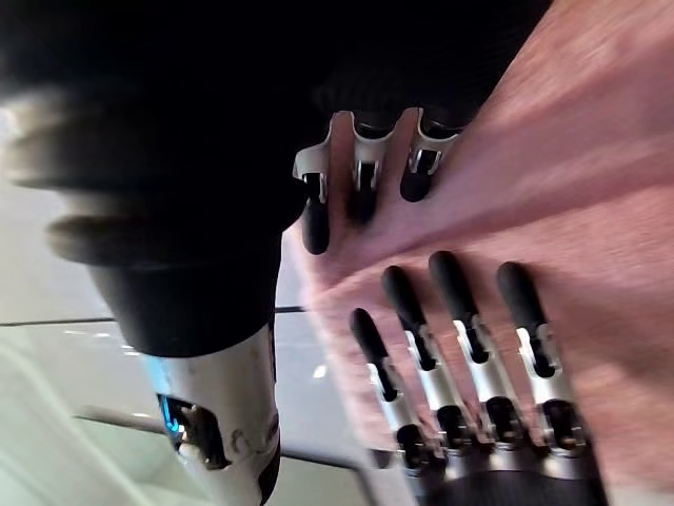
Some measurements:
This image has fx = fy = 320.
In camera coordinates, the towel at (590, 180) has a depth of 13 centimetres.
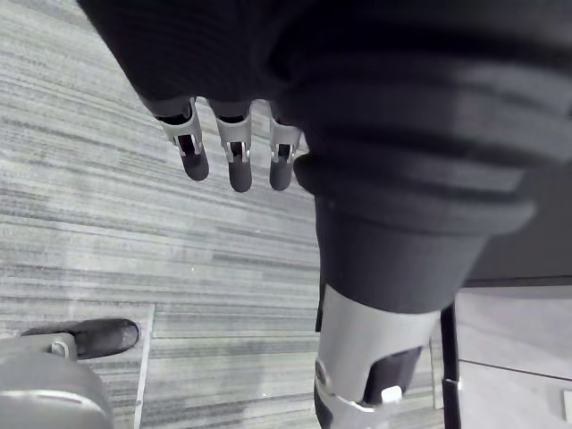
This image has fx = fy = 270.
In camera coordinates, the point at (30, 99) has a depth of 53 centimetres.
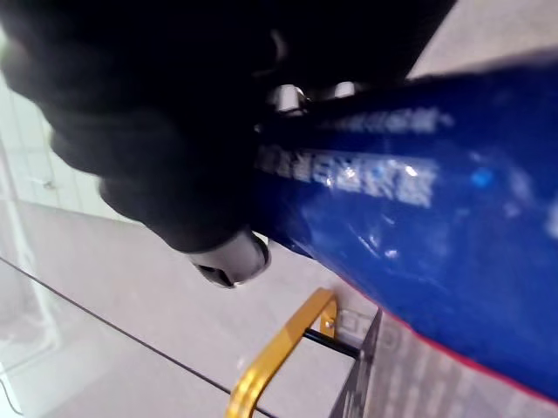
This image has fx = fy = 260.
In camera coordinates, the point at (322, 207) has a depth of 6 centimetres.
